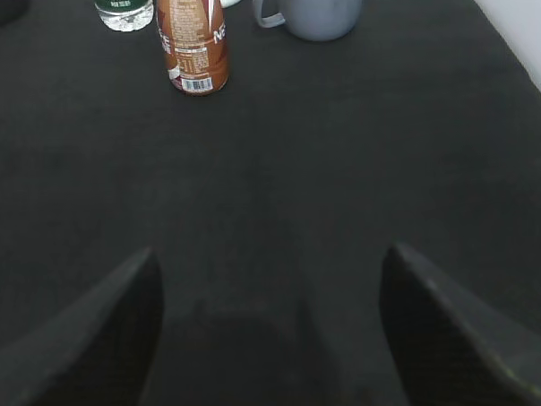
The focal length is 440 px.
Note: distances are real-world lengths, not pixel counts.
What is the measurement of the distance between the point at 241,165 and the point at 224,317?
11.8 centimetres

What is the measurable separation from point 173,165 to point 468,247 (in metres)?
0.218

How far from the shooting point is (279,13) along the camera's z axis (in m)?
0.426

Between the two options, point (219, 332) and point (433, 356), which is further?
point (219, 332)

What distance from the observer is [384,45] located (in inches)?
16.04

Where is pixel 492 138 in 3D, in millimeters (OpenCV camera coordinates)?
(173, -50, 341)

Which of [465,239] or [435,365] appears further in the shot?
[465,239]

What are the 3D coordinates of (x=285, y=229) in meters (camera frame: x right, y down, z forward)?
(0.010, 0.018, 0.303)

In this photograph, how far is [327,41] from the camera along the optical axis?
0.413 m

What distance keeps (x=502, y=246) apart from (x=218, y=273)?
0.617 ft

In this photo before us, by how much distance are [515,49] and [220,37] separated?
0.292 meters

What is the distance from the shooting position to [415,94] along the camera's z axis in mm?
370

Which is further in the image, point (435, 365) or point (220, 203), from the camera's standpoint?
point (220, 203)

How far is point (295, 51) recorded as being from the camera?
0.407m

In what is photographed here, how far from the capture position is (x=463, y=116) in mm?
354

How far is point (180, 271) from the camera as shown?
0.946ft

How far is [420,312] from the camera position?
0.299 feet

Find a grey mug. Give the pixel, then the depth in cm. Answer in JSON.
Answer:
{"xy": [318, 9], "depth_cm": 39.3}
